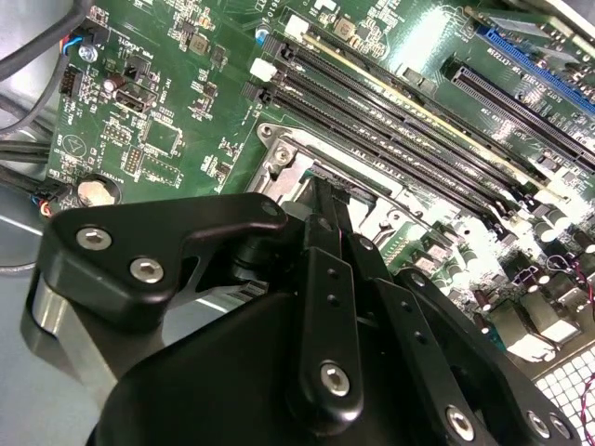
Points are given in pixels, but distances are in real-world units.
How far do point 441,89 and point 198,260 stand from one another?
0.448ft

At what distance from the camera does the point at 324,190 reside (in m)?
0.150

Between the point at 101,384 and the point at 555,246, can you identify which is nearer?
the point at 101,384

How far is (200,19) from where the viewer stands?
15.5 cm

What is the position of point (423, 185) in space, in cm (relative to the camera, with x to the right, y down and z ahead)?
(6.5, -1.8, 18.9)

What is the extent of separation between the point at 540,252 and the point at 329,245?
168mm

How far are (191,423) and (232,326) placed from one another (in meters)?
0.022

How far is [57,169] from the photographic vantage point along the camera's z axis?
0.200 meters

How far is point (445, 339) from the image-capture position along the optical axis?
4.00 inches

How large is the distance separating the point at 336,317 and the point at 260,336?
1.6cm

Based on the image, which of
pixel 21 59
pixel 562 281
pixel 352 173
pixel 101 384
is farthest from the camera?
pixel 562 281

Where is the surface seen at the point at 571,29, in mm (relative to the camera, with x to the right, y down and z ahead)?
(71, -50, 94)

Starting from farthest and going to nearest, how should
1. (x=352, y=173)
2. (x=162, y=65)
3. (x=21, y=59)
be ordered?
1. (x=352, y=173)
2. (x=162, y=65)
3. (x=21, y=59)

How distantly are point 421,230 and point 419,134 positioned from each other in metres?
0.060

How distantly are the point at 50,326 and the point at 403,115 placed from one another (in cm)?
15.5

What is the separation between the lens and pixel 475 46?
0.157 metres

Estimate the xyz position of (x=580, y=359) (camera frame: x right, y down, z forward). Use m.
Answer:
(0.160, 0.078, 0.204)

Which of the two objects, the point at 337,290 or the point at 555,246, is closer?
the point at 337,290

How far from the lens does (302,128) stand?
0.180 m

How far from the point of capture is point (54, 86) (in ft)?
0.469

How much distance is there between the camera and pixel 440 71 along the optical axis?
16.3 cm

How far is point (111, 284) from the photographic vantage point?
0.065 metres

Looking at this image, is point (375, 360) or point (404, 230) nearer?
point (375, 360)
